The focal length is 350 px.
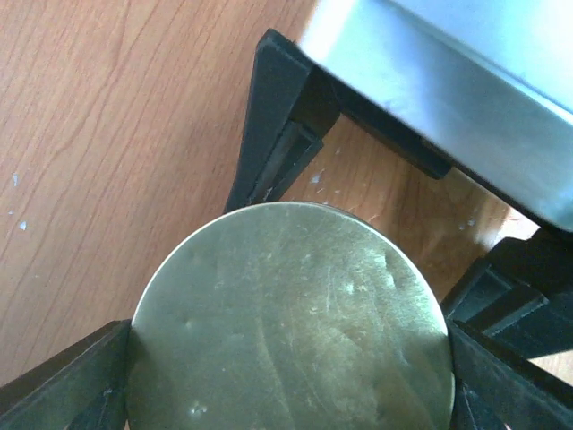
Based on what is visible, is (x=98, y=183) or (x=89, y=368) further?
(x=98, y=183)

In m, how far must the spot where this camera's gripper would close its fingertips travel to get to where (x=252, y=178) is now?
0.055

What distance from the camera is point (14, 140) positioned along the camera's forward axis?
0.178m

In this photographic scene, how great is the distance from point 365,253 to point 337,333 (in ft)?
0.069

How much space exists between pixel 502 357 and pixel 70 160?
19.2cm

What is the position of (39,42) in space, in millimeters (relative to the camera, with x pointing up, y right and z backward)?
(94, -131, -187)

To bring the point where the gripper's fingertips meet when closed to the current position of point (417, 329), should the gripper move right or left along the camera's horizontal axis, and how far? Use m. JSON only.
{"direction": "right", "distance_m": 0.032}

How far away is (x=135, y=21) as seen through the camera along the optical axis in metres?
0.186

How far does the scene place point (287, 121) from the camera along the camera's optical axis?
0.352 feet

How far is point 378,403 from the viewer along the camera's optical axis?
8.3 cm

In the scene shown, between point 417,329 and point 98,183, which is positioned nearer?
point 417,329

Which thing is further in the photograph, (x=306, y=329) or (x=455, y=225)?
(x=455, y=225)

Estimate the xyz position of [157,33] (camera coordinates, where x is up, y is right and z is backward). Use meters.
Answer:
(0.097, -0.067, -0.184)

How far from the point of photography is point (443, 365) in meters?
0.084

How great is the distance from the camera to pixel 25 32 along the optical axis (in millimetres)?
188

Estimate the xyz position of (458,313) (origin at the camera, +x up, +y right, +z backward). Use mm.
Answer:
(-36, 64, -127)

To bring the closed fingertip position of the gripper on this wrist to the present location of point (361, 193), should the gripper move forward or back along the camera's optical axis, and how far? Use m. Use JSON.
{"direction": "forward", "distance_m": 0.067}

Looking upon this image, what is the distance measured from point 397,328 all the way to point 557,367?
0.362 feet

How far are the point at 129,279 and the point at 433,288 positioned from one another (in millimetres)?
138

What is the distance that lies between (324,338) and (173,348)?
1.51 inches

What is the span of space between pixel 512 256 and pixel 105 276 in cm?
16.8

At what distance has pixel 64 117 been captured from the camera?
0.586 ft

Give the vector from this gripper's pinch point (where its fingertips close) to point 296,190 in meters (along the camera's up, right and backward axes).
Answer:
(0.047, 0.006, -0.070)

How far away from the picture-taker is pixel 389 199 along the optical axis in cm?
16.1

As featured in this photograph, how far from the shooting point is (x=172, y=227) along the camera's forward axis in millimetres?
166
